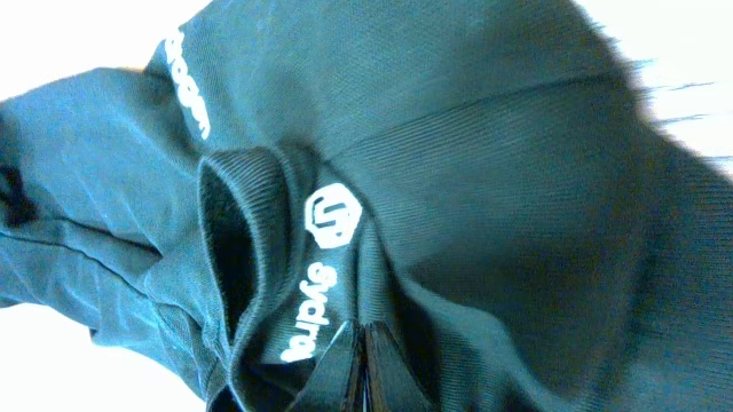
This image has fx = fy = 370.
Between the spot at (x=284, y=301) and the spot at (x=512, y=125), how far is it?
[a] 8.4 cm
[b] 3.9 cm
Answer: [a] 8.4 cm
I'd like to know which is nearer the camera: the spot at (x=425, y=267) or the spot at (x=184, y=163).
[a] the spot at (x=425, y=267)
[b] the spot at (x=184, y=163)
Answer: [a] the spot at (x=425, y=267)
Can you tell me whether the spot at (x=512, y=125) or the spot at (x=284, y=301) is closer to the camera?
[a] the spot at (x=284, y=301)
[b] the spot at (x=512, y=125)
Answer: [b] the spot at (x=512, y=125)
